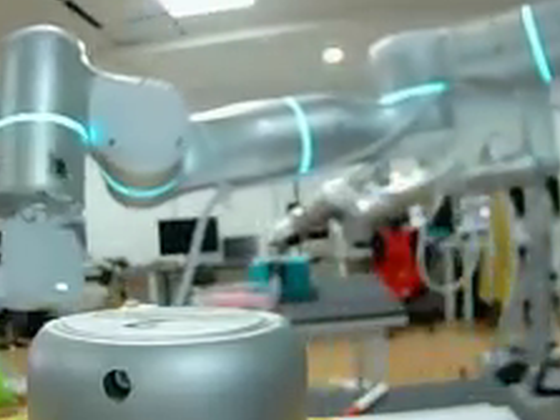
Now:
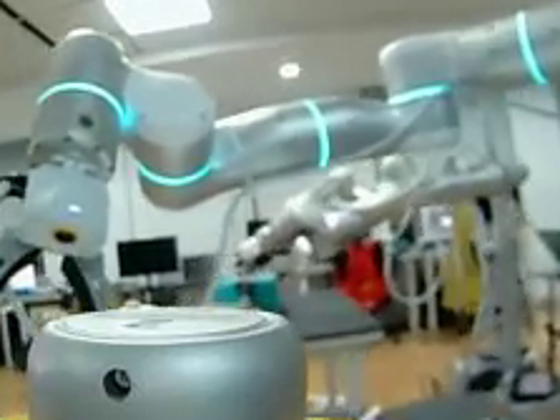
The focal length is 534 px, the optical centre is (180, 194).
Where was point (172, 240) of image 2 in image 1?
[213, 219]
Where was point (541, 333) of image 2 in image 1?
out of view
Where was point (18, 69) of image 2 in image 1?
hidden
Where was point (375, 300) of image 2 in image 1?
[410, 288]
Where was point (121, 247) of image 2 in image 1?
[163, 226]
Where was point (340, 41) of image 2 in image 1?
[382, 26]
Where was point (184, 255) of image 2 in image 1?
[225, 235]
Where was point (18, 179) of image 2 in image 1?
moved
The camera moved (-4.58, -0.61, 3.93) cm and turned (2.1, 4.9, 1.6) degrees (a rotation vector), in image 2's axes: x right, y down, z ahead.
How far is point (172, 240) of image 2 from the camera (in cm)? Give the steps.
In image 1: (213, 219)
Lens distortion: small
With the camera's turn undone = (213, 219) rotated by (-2.1, -4.9, -1.6) degrees = (168, 238)
Parallax in x = 168 - 172 = -4 px, too small to triangulate
Estimated depth ~ 494.2 cm
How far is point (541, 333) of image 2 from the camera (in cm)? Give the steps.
In image 1: out of view, so can't triangulate
Estimated depth ~ 293.2 cm
